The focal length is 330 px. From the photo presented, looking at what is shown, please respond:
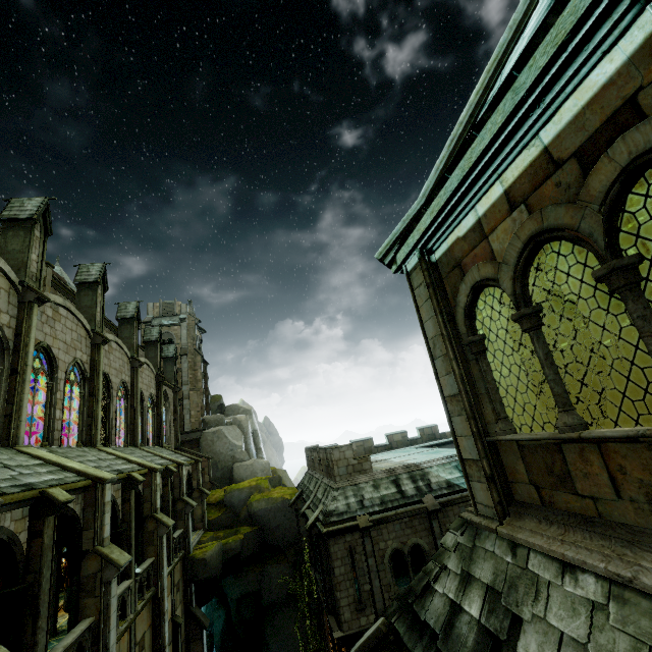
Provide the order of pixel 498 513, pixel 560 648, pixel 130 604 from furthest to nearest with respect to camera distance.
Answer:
pixel 130 604 → pixel 498 513 → pixel 560 648

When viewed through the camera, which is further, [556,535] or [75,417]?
[75,417]

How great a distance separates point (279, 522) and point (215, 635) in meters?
9.05

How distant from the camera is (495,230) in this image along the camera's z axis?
3732mm

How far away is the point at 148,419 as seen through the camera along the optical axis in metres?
27.8

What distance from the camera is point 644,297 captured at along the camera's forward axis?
2.46 metres

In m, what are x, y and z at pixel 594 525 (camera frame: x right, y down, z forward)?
(2.43, 1.81, 2.96)

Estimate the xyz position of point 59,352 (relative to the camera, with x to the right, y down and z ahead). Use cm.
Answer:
(-1297, 131, 1587)

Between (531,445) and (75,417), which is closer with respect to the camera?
(531,445)

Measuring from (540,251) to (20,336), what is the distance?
17.4m

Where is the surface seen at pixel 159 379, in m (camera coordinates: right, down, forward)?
(-15.42, 4.95, 30.19)

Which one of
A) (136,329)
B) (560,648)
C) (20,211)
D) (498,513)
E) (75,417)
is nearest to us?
(560,648)

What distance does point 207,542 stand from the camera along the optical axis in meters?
25.0

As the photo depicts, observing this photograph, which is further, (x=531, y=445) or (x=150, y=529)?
(x=150, y=529)

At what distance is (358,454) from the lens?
106ft

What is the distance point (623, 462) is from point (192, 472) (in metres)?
31.2

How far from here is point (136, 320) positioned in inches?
1036

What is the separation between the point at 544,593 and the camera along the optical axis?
10.0ft

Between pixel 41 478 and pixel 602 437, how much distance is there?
13.7 metres

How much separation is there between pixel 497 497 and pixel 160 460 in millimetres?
22689

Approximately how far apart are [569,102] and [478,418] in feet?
11.3

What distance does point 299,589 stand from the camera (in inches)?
973

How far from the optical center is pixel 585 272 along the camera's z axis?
5.89 meters
